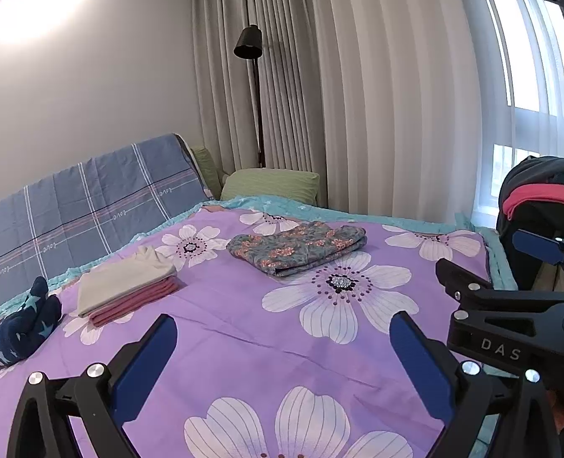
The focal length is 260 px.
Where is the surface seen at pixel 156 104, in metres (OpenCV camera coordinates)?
(-0.763, -0.771, 1.310)

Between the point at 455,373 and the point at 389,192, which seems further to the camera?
the point at 389,192

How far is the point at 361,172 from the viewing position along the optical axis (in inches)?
42.33

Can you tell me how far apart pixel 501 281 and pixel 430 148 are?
2.154ft

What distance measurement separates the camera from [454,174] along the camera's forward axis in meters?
0.766

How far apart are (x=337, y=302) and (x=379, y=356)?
0.363ft

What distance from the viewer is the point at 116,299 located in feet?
1.311

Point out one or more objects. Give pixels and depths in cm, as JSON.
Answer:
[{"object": "purple floral bedspread", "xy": [245, 317], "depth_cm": 35.9}]

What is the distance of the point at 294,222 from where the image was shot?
81.6 cm

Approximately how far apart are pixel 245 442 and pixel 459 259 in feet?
1.527

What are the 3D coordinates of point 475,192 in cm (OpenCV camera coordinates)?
(69.6, -14.3, 72.9)

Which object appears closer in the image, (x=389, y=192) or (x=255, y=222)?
(x=255, y=222)

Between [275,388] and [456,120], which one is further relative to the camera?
[456,120]

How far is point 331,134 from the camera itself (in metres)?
1.077

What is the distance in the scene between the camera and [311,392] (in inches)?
9.55

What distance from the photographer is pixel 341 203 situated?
3.863ft

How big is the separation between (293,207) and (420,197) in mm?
503

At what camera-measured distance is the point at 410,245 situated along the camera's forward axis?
19.62 inches
